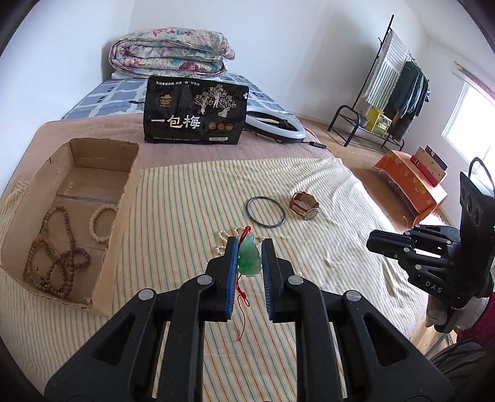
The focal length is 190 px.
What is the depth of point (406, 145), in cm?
220.5
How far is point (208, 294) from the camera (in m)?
0.071
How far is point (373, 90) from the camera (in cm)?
143.8
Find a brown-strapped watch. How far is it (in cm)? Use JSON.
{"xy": [310, 212], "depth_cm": 33.4}
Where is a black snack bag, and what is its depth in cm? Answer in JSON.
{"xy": [191, 110], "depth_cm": 37.9}
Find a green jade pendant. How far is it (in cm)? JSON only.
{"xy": [250, 260], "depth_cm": 11.7}
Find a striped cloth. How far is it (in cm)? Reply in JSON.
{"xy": [182, 204], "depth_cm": 28.8}
